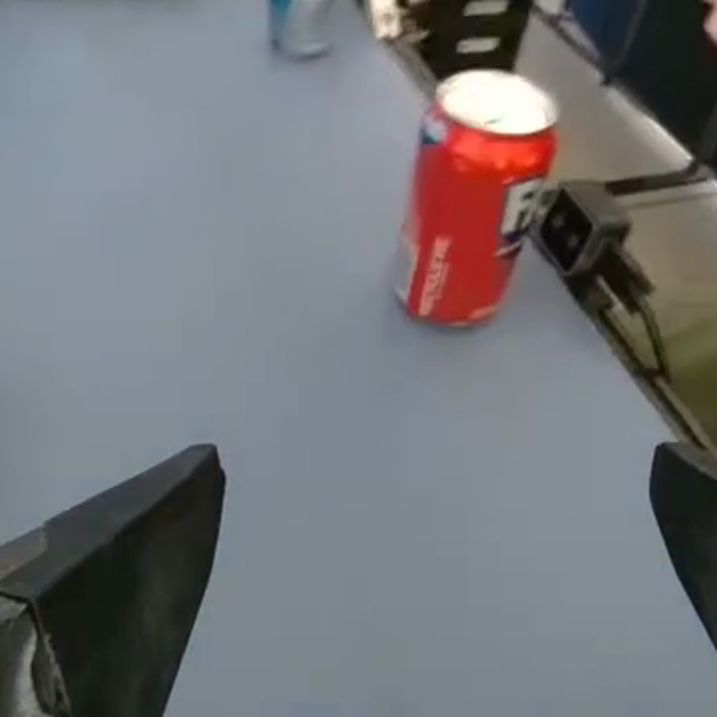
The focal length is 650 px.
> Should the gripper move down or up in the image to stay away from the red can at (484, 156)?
down
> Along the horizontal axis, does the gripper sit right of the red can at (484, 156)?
nope
